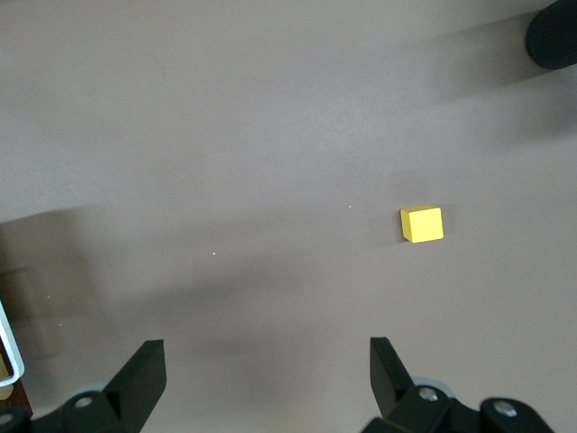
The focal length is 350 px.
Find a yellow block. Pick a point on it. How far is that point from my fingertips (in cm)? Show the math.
Where the fingertips would meet: pixel (267, 345), depth ≈ 16.4 cm
Yellow block: pixel (421, 221), depth ≈ 54.4 cm
Forward = object depth − fingertip depth = 54.4 − 16.4 = 38.0 cm
Right of the fingertips ≈ 21.5 cm
Down from the fingertips ≈ -5.4 cm
Total distance = √(forward² + right² + down²) = √(38.0² + 21.5² + (-5.4)²) = 44.0 cm
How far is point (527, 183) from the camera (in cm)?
57.9
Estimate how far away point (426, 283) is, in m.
0.608
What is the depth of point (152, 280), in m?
0.614
